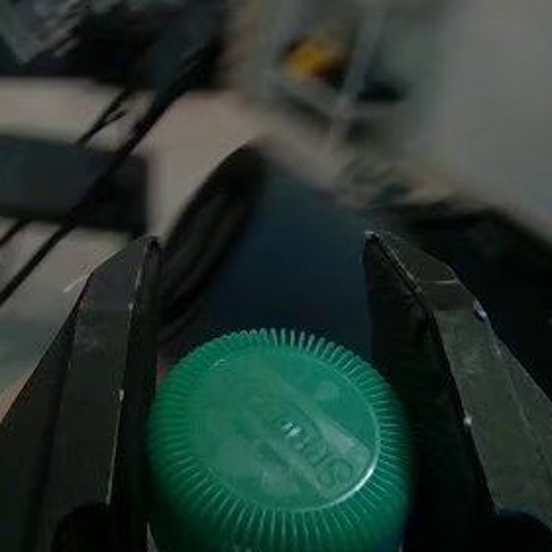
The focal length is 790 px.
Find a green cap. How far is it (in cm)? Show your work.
Pixel: (277, 464)
Edges: (152, 481), (411, 481)
Size in pixels = 411 - 152 = 259 px
Actual size ≈ 2.5 cm
Distance = focal length * actual size / size in pixels = 790 * 2.5 / 259 = 7.6 cm
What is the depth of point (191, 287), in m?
0.42
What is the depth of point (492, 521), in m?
0.06
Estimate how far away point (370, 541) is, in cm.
7.0
